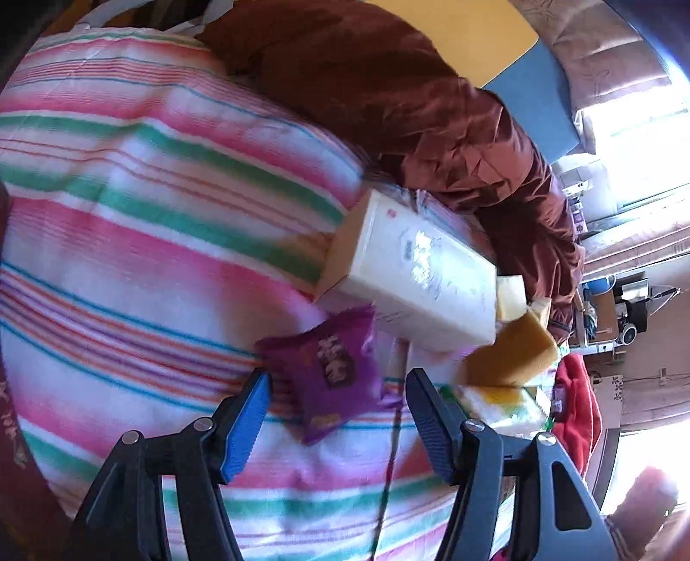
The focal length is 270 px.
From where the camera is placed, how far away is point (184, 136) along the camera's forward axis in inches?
4.60

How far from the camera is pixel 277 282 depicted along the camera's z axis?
0.135m

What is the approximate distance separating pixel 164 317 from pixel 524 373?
0.254 meters

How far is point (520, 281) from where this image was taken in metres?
0.189

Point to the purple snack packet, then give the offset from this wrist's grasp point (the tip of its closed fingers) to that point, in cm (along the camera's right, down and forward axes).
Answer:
(330, 371), offset (-0.4, -0.4, -1.7)

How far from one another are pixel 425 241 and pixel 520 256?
0.737ft

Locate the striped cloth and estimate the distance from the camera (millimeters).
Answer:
(142, 242), 100 millimeters

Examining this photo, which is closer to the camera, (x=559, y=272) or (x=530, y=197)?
(x=530, y=197)

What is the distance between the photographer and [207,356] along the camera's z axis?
0.360 ft

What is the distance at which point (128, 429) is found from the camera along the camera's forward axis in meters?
0.082

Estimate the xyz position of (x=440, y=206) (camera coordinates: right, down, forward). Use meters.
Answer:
(0.102, -0.095, 0.240)

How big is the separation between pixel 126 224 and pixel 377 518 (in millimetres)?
233

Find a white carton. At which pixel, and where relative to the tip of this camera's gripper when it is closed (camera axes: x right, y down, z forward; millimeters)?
[409,281], offset (34, -45, -6)

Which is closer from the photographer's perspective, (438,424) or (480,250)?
(438,424)

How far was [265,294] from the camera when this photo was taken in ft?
0.429

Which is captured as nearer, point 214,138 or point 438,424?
point 438,424

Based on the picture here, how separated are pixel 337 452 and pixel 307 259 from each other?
0.112 m

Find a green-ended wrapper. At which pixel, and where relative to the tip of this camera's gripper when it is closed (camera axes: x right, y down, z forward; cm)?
[496, 401], offset (11.8, 4.0, 3.3)

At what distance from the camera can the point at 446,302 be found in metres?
0.131

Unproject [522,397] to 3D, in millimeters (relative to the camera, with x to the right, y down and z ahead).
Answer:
(159, 83, 178)

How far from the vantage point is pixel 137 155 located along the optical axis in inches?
3.91

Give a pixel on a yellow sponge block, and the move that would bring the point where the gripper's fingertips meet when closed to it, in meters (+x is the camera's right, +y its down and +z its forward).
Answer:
(513, 354), offset (0.149, 0.010, 0.057)
